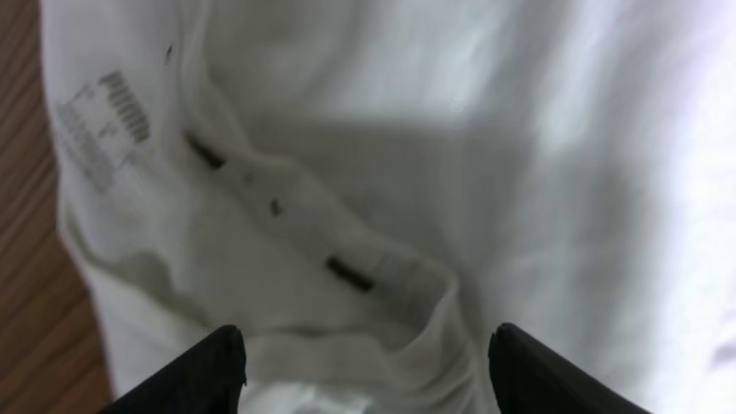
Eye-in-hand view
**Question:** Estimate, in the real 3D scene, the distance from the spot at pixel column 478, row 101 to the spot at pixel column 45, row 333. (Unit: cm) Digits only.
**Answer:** 16.8

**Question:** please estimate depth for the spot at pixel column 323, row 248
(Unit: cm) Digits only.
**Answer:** 11.4

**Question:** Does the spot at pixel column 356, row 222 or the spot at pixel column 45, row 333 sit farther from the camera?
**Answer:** spot at pixel column 45, row 333

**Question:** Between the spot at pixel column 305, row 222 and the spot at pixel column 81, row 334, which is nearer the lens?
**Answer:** spot at pixel column 305, row 222

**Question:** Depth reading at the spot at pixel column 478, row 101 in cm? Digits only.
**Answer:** 10.5

